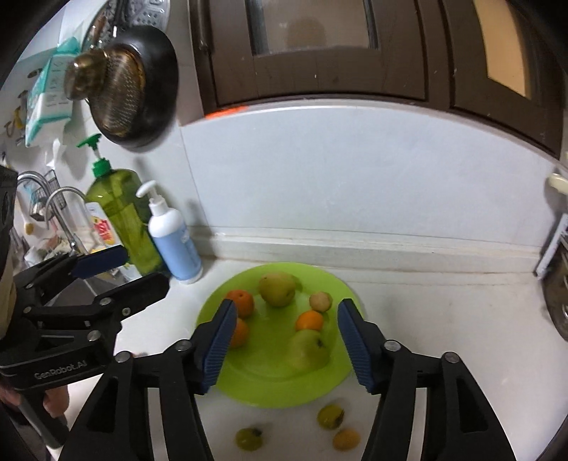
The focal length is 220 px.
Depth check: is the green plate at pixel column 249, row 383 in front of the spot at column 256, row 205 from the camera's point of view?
Yes
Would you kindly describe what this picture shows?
It shows a kitchen counter with fruit on and around a green plate, two pump bottles near a sink, a pan hanging on the wall, dark cupboards above, and black robotic gripper parts in the foreground.
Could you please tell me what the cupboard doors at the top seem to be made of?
They appear to be made of dark brown wood, with lighter panels set into them.
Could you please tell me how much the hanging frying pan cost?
I'm sorry, but the photo doesn't show what the pan cost, so I can't tell.
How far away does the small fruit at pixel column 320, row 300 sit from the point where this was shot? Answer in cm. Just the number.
27.6
